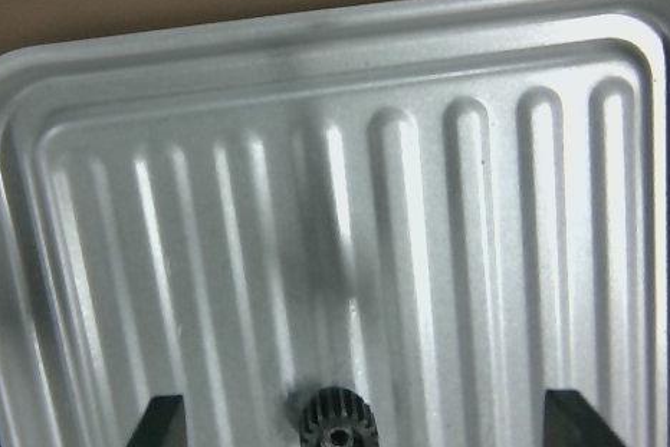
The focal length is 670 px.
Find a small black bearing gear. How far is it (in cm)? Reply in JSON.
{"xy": [340, 439], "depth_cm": 18.7}
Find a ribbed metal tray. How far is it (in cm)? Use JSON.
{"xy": [442, 206], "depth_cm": 18.4}
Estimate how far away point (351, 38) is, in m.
0.172
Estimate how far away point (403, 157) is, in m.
0.180
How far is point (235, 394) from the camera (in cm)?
18.8
